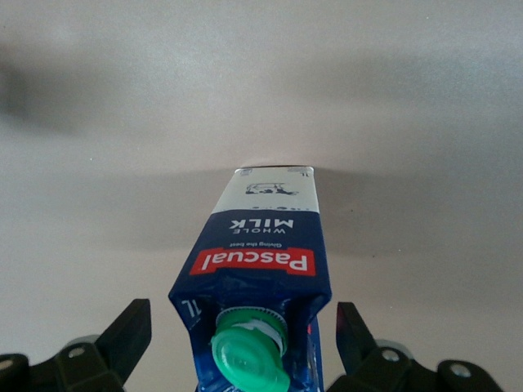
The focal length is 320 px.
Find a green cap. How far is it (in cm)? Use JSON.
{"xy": [249, 340], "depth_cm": 11.9}
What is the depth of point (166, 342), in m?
0.40
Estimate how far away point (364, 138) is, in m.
0.29
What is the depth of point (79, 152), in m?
0.32
